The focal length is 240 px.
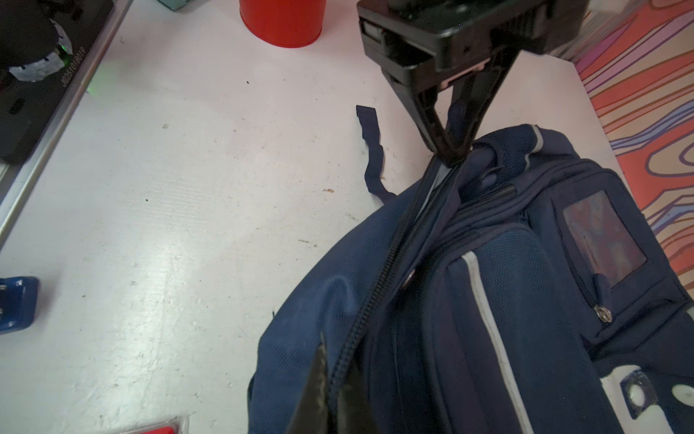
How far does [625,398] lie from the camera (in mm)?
209

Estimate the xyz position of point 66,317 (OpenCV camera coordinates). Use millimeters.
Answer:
(-182, 63, 163)

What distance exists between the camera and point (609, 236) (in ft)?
0.84

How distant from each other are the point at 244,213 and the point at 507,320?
217 mm

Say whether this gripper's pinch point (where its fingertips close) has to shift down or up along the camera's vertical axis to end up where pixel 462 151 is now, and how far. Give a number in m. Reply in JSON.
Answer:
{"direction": "up", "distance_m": 0.093}

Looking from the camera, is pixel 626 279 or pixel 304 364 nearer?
pixel 304 364

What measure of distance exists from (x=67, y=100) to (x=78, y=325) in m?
0.18

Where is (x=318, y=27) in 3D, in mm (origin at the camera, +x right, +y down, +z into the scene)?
(-24, -221, 305)

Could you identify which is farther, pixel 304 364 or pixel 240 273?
pixel 240 273

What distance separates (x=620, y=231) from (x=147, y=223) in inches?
18.17

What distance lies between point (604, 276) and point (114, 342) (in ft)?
1.35

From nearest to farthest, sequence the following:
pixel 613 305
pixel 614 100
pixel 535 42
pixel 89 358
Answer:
pixel 535 42 < pixel 89 358 < pixel 613 305 < pixel 614 100

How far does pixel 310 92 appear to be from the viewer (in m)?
0.28

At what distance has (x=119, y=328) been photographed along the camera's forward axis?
0.550 feet

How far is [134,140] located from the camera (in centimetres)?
21.3

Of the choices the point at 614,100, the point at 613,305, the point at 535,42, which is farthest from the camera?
the point at 614,100

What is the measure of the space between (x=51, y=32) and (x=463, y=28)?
1.042ft

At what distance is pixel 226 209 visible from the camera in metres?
0.21

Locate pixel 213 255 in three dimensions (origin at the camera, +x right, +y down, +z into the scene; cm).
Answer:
(-10.1, 3.0, 19.8)

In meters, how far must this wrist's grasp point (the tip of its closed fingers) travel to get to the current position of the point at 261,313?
0.12

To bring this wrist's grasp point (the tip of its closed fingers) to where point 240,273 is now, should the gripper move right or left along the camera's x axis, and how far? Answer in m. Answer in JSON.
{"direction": "left", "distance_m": 0.080}

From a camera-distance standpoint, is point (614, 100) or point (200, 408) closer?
point (200, 408)

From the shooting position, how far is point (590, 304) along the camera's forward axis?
0.22 metres

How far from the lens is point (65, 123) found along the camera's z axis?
0.668 feet

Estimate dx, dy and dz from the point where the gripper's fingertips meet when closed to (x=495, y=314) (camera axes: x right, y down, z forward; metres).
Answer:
(0.107, 0.012, 0.071)

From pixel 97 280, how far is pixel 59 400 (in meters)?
0.07

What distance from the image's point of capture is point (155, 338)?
0.560 ft
